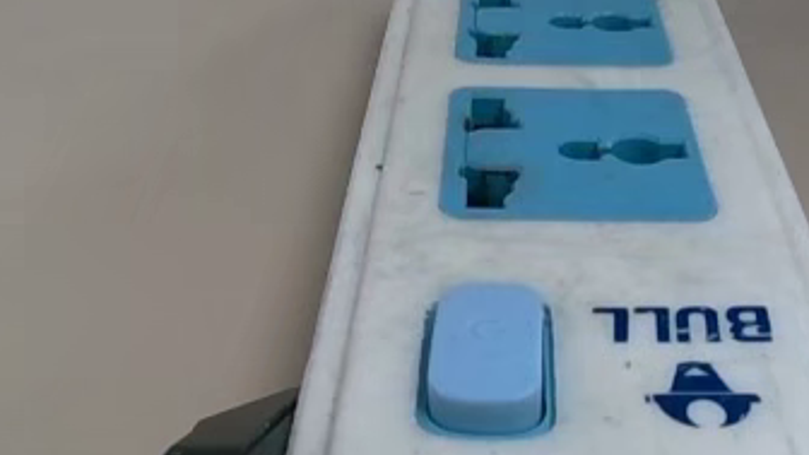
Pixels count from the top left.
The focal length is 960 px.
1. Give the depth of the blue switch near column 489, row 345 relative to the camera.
About 90 millimetres.
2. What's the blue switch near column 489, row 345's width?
About 11 millimetres.
